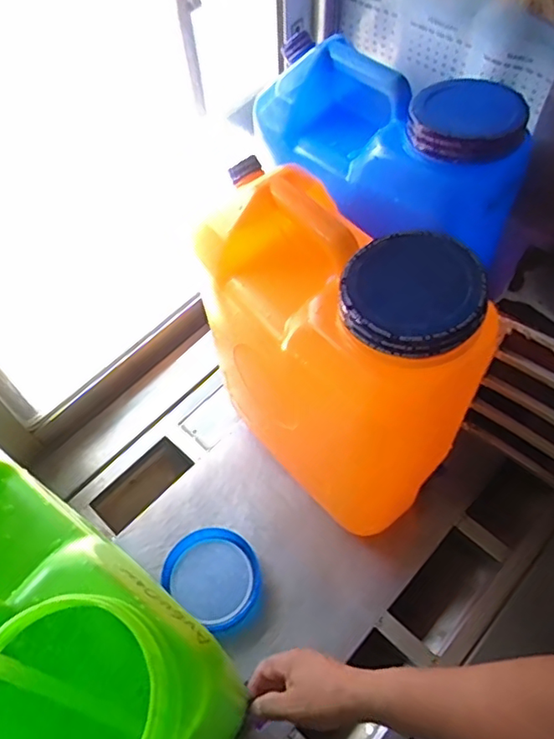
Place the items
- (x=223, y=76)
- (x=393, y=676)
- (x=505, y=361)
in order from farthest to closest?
(x=223, y=76) > (x=505, y=361) > (x=393, y=676)

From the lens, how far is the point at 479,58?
653 mm

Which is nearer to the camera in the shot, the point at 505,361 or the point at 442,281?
the point at 442,281

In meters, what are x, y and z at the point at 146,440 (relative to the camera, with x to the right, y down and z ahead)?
(-0.187, 0.101, 0.843)

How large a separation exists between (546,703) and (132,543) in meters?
0.532

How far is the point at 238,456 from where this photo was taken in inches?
32.99

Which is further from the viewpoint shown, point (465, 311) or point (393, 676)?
point (393, 676)

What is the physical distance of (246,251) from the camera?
58.3 cm

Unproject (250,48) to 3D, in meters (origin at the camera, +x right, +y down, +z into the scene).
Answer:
(-0.045, -0.550, 1.007)

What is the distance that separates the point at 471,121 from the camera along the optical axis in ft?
1.992

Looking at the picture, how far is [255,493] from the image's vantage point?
81.1cm

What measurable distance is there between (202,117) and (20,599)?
1.079m

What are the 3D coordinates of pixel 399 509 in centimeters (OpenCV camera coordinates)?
(15.3, 17.4, 73.3)

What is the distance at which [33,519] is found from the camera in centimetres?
45.2

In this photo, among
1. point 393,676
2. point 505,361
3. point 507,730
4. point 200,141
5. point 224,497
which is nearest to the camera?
point 507,730

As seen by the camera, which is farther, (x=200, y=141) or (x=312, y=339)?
(x=200, y=141)

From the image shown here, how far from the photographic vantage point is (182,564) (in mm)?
742

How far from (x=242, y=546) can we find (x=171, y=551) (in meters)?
0.090

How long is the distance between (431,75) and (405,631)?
2.204 feet

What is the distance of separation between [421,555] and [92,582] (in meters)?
0.500

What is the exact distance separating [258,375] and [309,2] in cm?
49.3

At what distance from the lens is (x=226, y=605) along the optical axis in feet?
2.365

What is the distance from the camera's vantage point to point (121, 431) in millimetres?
853
